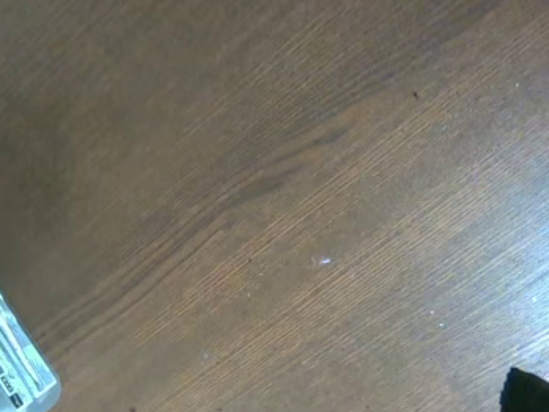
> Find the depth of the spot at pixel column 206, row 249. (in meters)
0.361m.
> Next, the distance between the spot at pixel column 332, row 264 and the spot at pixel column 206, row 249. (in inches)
3.5in.
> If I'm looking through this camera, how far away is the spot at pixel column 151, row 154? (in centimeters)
36.2cm.
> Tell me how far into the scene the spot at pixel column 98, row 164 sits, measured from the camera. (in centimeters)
36.6cm.
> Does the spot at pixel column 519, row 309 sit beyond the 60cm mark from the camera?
No.
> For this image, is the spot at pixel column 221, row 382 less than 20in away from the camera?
Yes.
